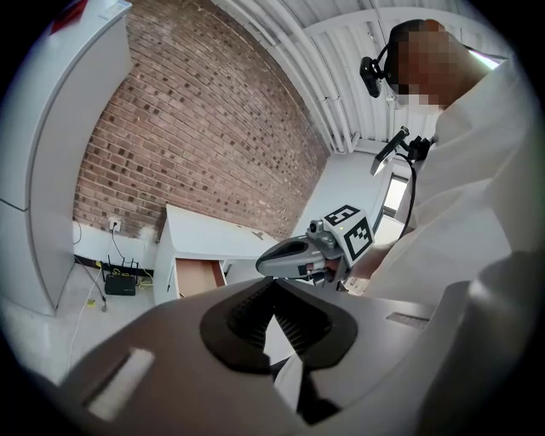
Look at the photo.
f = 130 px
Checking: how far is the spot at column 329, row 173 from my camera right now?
about 2.29 meters
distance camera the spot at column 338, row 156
about 2.26 meters
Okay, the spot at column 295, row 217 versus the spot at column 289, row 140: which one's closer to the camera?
the spot at column 289, row 140
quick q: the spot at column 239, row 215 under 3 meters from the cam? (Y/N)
Y
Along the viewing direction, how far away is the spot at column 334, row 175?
about 2.22 meters
